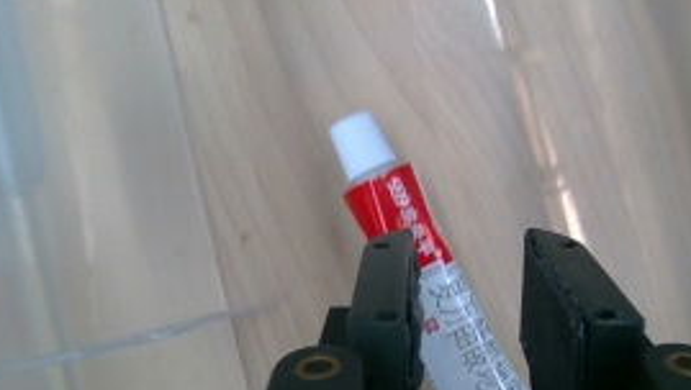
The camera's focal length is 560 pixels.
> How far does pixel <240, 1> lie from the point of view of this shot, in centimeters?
It's roughly 18.1 centimeters from the lens.
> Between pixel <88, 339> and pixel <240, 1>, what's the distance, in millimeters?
Around 110 millimeters, point to point.
